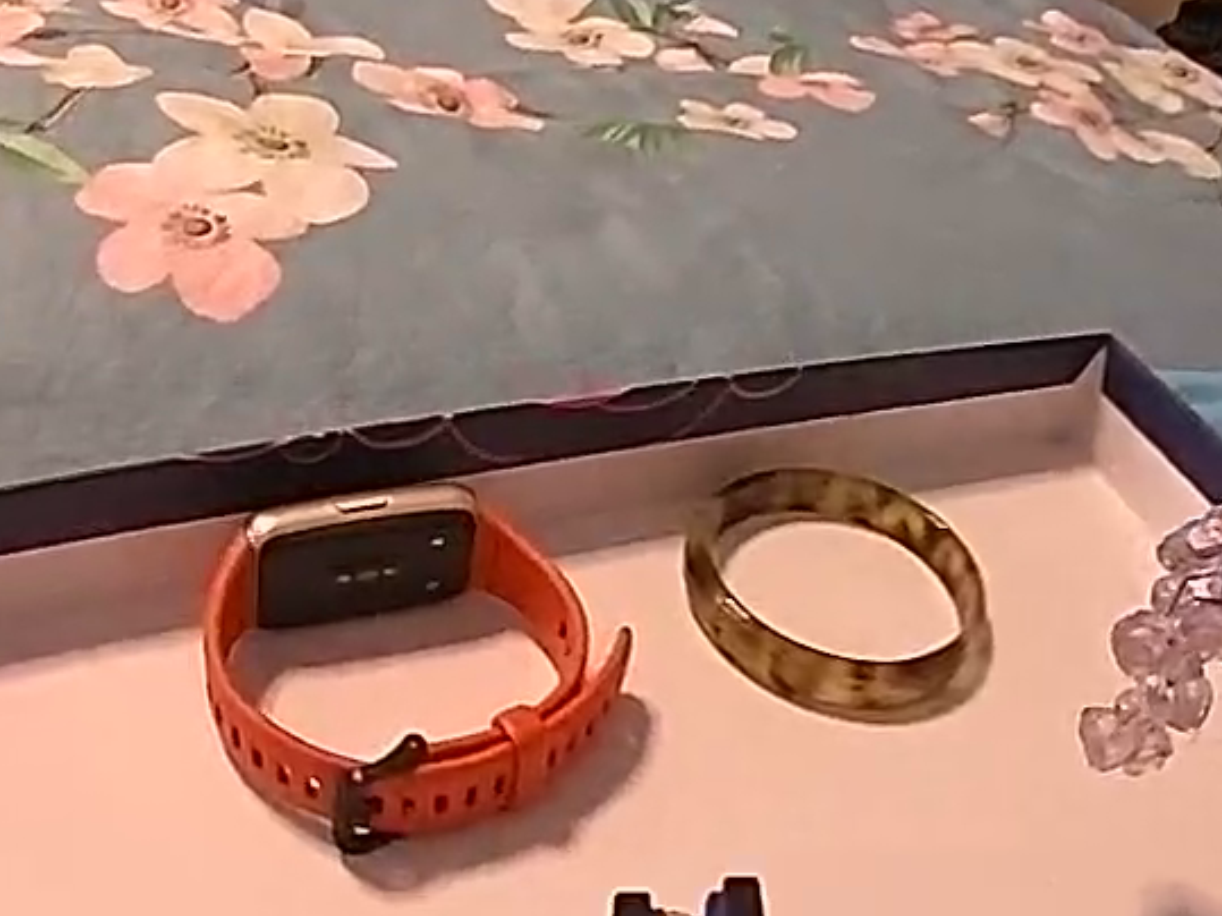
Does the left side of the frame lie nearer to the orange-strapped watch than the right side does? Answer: yes
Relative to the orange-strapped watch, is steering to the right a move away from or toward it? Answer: away from
